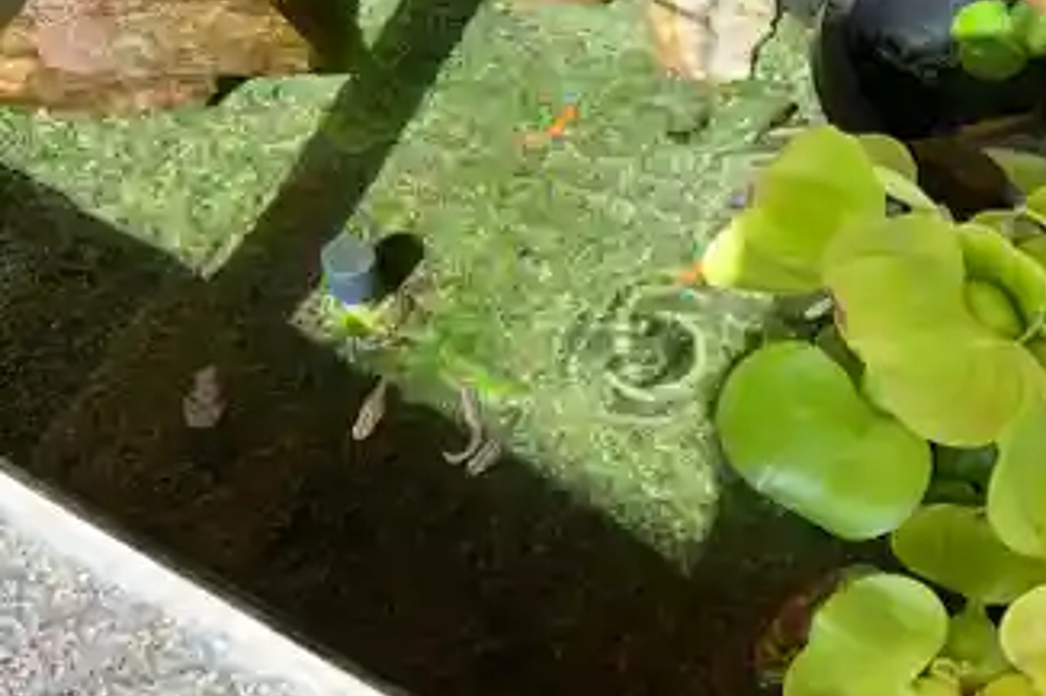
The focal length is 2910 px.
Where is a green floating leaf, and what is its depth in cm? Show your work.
Location: (928, 331)
Opposite edges: (858, 229), (996, 437)
Apparent size = √((996 − 858)² + (437 − 229)²) = 250 px
Physical size ≈ 8.9 cm
Distance from the camera = focal length × physical size / apparent size = 2910 × 8.9 / 250 = 103.6 cm
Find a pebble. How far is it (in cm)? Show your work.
Location: (710, 24)
Opposite edges: (649, 27), (774, 24)
Apparent size = √((774 − 649)² + (27 − 24)²) = 125 px
Physical size ≈ 6.1 cm
Distance from the camera = focal length × physical size / apparent size = 2910 × 6.1 / 125 = 142.0 cm
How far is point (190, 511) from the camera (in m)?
1.34
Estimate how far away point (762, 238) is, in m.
1.09
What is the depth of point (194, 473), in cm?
135.4
